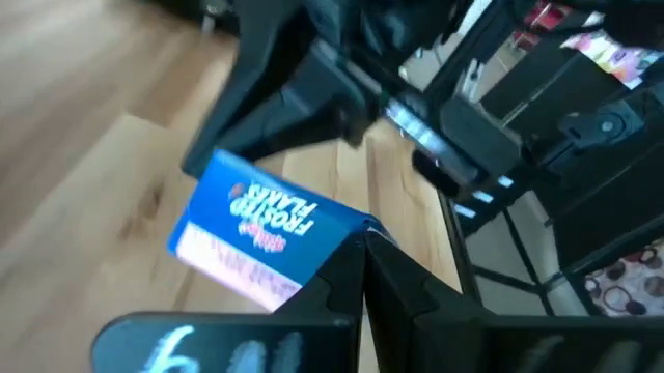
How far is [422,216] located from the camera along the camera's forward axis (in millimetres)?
339

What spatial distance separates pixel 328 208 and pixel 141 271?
0.135 m

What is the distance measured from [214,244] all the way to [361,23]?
106 millimetres

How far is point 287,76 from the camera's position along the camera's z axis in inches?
5.95

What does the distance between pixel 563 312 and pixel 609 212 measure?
68.1 centimetres

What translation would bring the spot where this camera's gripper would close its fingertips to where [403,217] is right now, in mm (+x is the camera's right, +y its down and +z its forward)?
(56, 8, 216)

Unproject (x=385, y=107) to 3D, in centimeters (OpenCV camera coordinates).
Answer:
(2.1, -3.3, 13.7)

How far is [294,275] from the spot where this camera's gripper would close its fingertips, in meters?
0.028

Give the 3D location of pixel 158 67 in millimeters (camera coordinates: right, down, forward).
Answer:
(-164, -113, 311)

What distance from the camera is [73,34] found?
0.950 ft

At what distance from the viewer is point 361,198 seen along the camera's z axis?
31.6 centimetres

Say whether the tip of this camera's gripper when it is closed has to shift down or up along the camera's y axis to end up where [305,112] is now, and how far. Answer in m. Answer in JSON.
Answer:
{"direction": "up", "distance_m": 0.051}

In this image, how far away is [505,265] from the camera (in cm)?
183.9

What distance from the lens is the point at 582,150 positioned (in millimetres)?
525

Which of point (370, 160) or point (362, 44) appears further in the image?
point (370, 160)

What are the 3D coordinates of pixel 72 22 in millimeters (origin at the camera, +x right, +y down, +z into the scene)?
(-236, -151, 300)

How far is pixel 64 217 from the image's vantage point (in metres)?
0.190

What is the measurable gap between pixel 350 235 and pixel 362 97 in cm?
6.2

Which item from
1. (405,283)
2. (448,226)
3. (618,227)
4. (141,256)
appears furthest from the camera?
(618,227)

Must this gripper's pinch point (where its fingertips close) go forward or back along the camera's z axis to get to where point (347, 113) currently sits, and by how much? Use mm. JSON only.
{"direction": "forward", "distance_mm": 32}

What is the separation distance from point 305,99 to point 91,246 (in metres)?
0.149

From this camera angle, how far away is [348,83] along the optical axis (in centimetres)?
13.7

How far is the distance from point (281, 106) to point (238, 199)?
0.046 meters

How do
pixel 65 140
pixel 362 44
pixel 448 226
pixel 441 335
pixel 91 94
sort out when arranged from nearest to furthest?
1. pixel 441 335
2. pixel 362 44
3. pixel 65 140
4. pixel 91 94
5. pixel 448 226

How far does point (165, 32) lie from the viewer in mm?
352

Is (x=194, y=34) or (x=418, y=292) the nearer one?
(x=418, y=292)

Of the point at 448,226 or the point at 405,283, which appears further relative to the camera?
the point at 448,226
